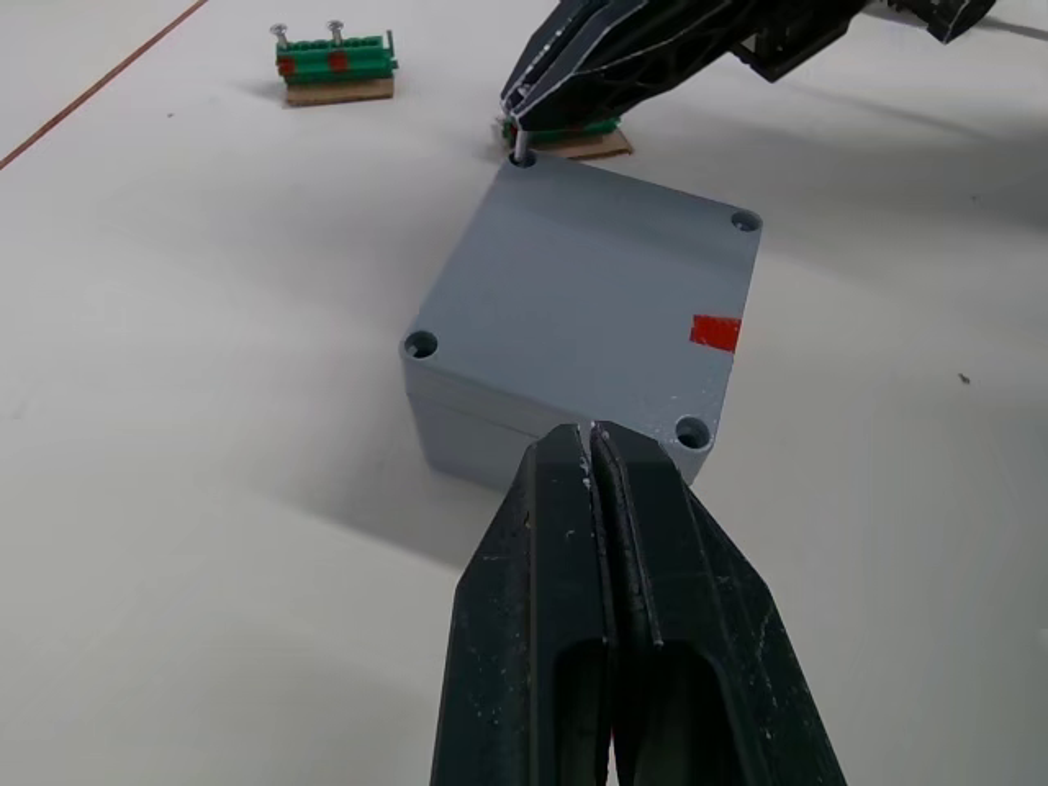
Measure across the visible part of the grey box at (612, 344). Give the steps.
Actual size ≈ 6.9 cm
Edge pixels: (426, 296), (728, 375)
Size in the image = sqrt((728 - 426)^2 + (375 - 296)^2) = 312 px
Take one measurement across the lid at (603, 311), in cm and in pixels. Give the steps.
Actual size ≈ 6.7 cm
Edge pixels: (446, 268), (732, 347)
Size in the image = sqrt((732 - 446)^2 + (347 - 268)^2) = 297 px
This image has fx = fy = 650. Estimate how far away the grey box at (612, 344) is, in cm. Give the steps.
Distance from the camera = focal length * actual size / size in the image = 650 * 6.9 / 312 = 14.4 cm
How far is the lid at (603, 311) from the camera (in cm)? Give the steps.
Distance from the camera = focal length * actual size / size in the image = 650 * 6.7 / 297 = 14.7 cm
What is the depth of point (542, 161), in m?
0.168
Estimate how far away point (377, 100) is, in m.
0.269
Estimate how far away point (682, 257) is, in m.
0.156
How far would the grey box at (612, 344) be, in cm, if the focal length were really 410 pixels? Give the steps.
Distance from the camera = focal length * actual size / size in the image = 410 * 6.9 / 312 = 9.1 cm
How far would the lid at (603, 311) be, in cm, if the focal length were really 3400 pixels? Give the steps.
Distance from the camera = focal length * actual size / size in the image = 3400 * 6.7 / 297 = 76.7 cm
